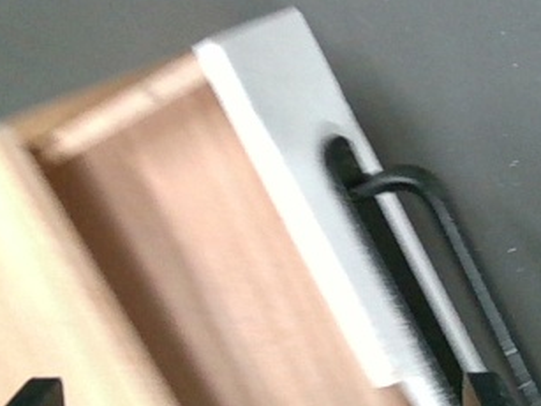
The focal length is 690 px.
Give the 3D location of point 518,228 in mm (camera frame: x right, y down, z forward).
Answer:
(151, 16, 409)

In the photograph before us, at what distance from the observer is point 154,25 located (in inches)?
18.00

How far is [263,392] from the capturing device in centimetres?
36.8

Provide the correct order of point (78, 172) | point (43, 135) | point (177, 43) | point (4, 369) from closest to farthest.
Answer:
point (43, 135) → point (4, 369) → point (78, 172) → point (177, 43)

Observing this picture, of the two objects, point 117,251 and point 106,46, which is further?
point 106,46

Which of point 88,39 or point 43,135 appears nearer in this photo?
point 43,135

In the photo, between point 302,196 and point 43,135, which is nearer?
point 302,196

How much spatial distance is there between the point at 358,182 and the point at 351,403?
134 millimetres

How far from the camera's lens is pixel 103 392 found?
294mm

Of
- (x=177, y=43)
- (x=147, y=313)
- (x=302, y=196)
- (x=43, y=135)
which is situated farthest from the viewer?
(x=177, y=43)

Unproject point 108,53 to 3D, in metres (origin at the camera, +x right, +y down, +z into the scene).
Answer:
(-0.113, -0.105, 0.481)

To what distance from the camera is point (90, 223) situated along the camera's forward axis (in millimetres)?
354

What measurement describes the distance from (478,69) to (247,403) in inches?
8.87

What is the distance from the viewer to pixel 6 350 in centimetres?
30.9

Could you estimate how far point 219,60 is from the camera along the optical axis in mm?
232

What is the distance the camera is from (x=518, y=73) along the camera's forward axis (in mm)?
374

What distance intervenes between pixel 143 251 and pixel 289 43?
5.43 inches

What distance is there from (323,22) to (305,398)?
0.216 m

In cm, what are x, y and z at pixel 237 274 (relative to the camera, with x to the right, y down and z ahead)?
(-1.6, 3.5, 34.7)

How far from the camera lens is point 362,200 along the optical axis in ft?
0.885

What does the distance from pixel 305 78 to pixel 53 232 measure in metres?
0.118

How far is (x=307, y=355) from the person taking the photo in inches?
13.70

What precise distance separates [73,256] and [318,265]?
101 millimetres
